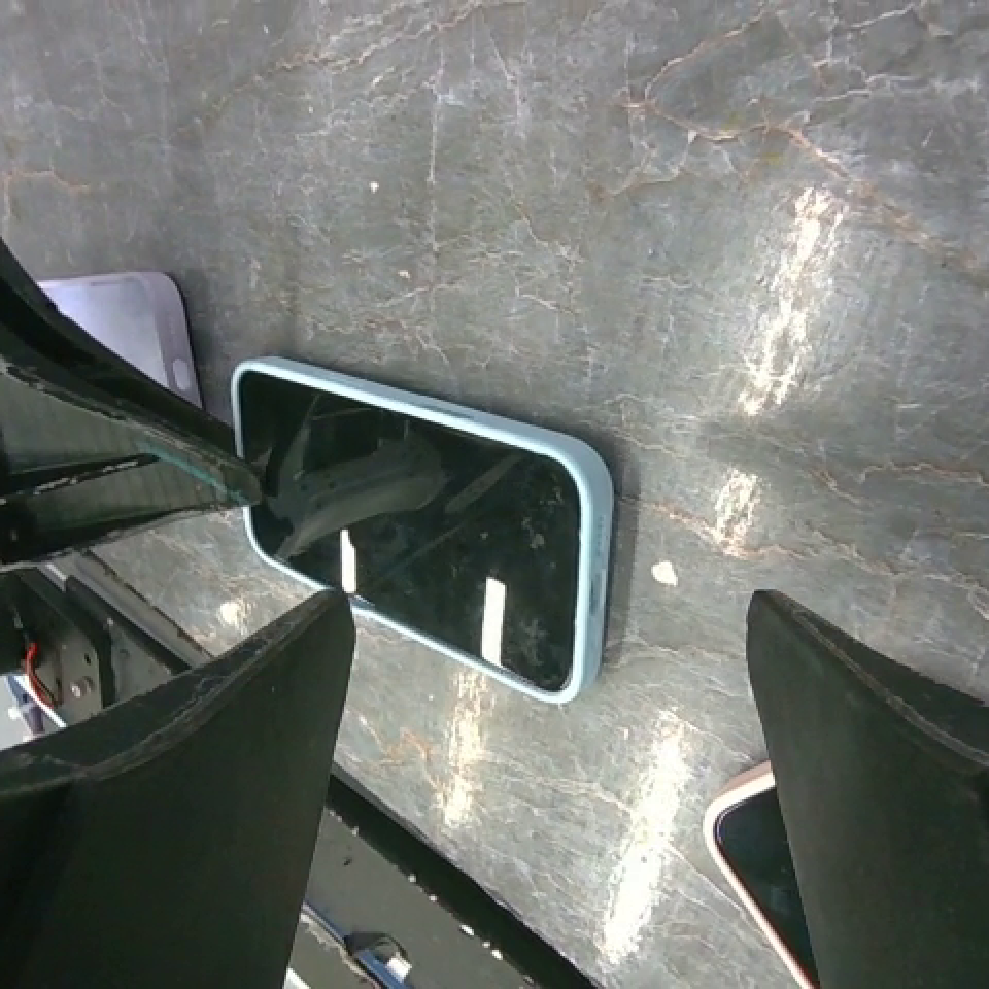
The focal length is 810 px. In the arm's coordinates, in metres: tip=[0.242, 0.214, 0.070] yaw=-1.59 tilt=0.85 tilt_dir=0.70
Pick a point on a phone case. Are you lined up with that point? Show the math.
Phone case: pixel (590, 472)
Spot straight below the gripper: (698, 529)
Gap right in the picture ≈ -0.025 m
Gap up in the picture ≈ 0.013 m
Picture right, in the arm's axes = (cos(yaw), sin(yaw)) = (cos(-1.59), sin(-1.59)) = (-0.019, -1.000)
Picture up, in the arm's axes = (-sin(yaw), cos(yaw)) = (1.000, -0.019)
Move = gap right × picture right + gap up × picture up = -0.025 × (-0.019, -1.000) + 0.013 × (1.000, -0.019) = (0.013, 0.025) m
Goal = tip + move = (0.242, 0.214) + (0.013, 0.025) = (0.255, 0.239) m
Length of the move = √(0.013² + 0.025²) = 0.028 m
Lined up (within 0.02 m)? 0.028 ≥ 0.02, so no
